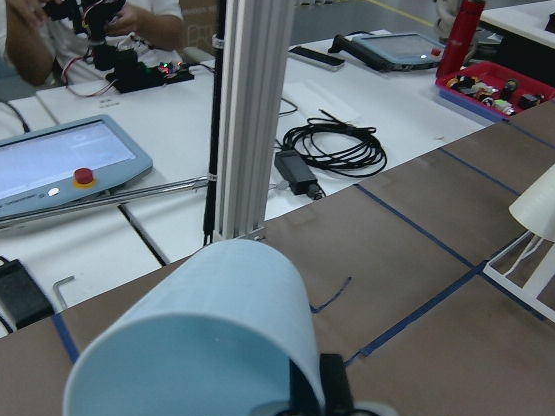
Q: The surface at column 537, row 103 — depth? I need it in cm. Answer in a sentence.
A: The camera sees the surface at column 537, row 103 at a depth of 123.8cm.
Q: how far is it the surface at column 84, row 386 to the surface at column 338, row 263
I need it in cm. Answer in a sentence.
A: A straight line from the surface at column 84, row 386 to the surface at column 338, row 263 would be 50.7cm long.
Q: Checking: how far is the surface at column 338, row 263 from my camera right now? I need it in cm. Answer in a sentence.
A: From the lens, the surface at column 338, row 263 is about 62.7cm away.
